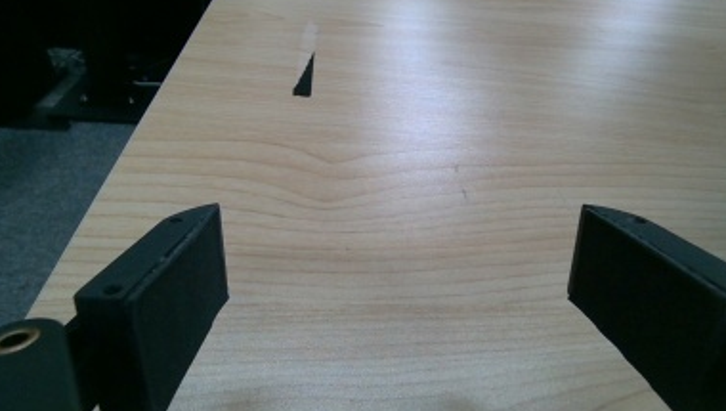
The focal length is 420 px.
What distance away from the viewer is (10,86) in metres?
1.027

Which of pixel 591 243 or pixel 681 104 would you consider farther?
pixel 681 104

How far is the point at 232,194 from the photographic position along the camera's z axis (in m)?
0.172

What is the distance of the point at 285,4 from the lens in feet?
1.034

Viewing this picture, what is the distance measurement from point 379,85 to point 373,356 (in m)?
0.164

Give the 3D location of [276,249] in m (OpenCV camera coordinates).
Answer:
(-0.032, 0.016, 0.154)

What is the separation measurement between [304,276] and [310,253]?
0.034 ft

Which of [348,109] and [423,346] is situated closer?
[423,346]

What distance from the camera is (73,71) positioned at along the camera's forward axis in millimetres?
1303

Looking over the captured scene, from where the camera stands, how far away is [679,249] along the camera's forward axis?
7.5 centimetres

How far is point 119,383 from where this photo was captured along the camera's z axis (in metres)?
0.064

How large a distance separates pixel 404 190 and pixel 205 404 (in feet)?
0.363

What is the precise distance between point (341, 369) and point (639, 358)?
0.256 ft

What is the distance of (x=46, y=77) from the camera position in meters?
1.156

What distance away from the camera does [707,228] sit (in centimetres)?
18.2

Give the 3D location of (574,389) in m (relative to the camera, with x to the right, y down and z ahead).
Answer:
(0.065, 0.056, 0.128)
